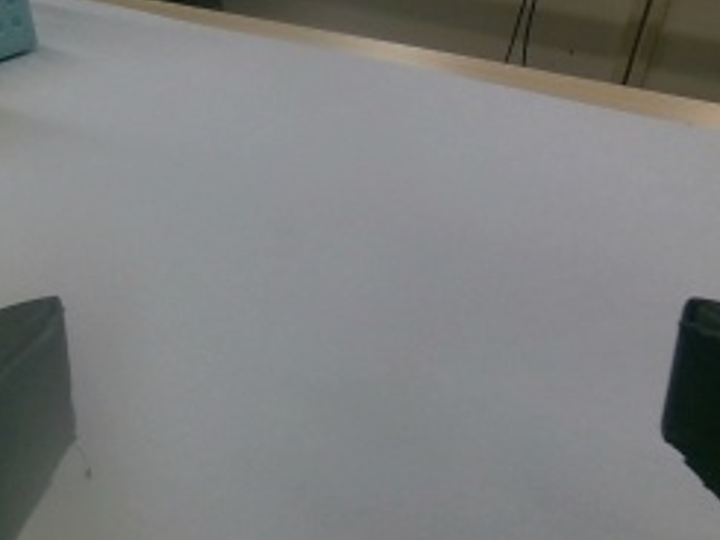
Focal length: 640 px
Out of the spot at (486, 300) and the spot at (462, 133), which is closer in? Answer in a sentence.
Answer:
I'd say the spot at (486, 300).
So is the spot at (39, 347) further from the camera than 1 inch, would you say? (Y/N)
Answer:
Y
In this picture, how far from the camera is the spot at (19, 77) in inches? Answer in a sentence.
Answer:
I'd say 16.4 inches.
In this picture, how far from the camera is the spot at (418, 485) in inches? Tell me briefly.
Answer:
Close to 7.2 inches.
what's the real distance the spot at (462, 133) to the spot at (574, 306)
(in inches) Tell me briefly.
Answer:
Around 6.1 inches.
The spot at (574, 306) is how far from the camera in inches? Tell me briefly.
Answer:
Looks like 9.7 inches.
